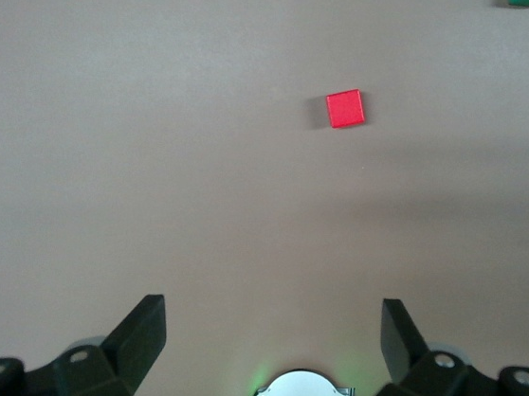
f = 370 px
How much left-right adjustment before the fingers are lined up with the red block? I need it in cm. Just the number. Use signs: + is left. -8.3
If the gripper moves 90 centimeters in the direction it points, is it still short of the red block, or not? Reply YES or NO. NO.
